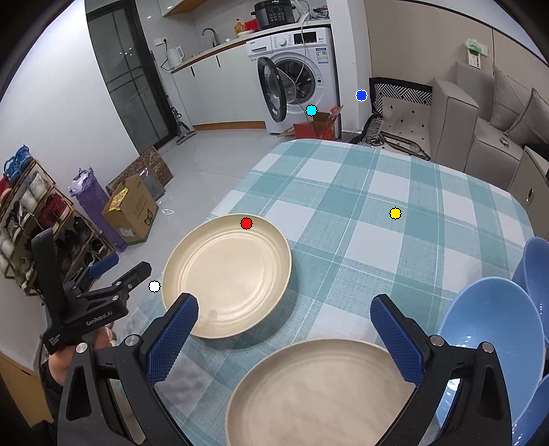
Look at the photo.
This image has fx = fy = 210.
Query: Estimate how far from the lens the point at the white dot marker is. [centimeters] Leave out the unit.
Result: 30.4
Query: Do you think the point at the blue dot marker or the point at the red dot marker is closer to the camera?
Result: point at the red dot marker
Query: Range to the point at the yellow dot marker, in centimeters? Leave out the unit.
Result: 31.5
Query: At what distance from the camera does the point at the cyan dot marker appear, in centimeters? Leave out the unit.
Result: 125.8
